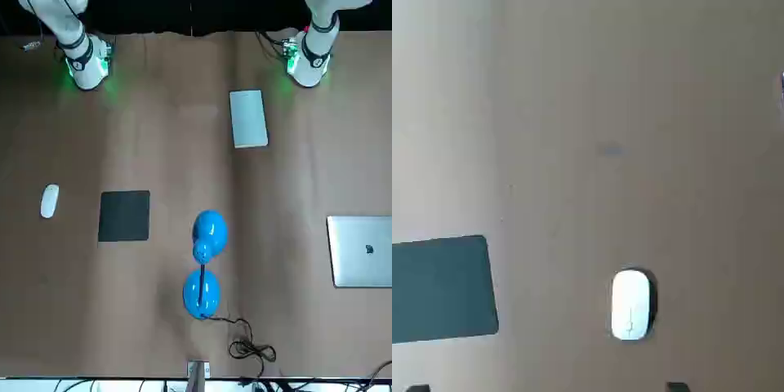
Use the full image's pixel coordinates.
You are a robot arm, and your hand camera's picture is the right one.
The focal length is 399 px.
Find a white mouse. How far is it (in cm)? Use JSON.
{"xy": [630, 304], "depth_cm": 61.3}
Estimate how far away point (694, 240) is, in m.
0.620
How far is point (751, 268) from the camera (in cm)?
62.2
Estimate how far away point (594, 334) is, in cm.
64.0
